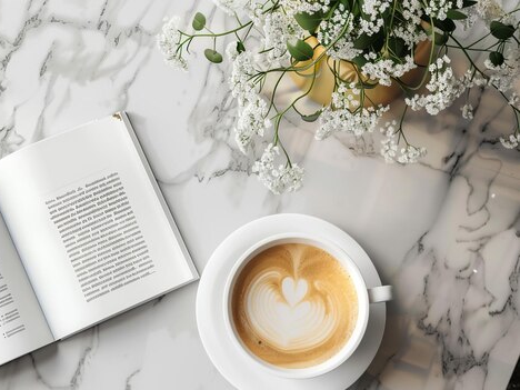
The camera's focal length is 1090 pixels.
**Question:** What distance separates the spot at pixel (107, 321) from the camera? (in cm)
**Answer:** 83.7 cm

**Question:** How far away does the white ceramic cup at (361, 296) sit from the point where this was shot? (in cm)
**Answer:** 75.0 cm

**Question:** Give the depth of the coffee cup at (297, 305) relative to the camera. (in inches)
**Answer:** 30.8 in

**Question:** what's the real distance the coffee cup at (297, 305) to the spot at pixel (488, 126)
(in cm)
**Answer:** 20.3 cm

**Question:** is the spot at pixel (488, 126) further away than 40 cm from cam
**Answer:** yes

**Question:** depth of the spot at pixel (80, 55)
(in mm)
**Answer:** 863 mm

